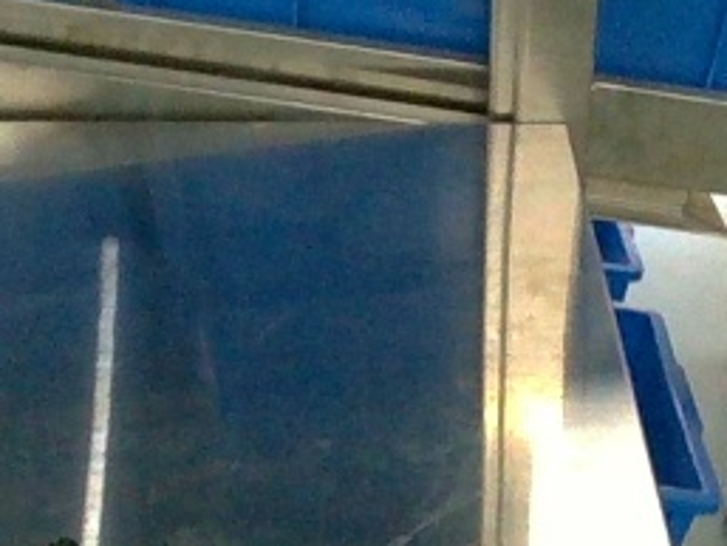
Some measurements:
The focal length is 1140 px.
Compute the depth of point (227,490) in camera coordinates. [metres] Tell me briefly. Point (227,490) has a depth from the camera of 0.42 m.
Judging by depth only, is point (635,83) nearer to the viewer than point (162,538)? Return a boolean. false
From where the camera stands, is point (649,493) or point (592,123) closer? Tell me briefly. Depth-wise, of point (649,493) and point (592,123), the nearer is point (649,493).
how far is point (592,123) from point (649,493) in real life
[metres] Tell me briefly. A straight line from point (649,493) to point (592,123) would be 0.43 m long.
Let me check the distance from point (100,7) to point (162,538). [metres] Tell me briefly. The distance from point (100,7) to point (162,538) is 0.48 m.
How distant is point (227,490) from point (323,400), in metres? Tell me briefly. Going straight from point (323,400) to point (227,490) covers 0.07 m.
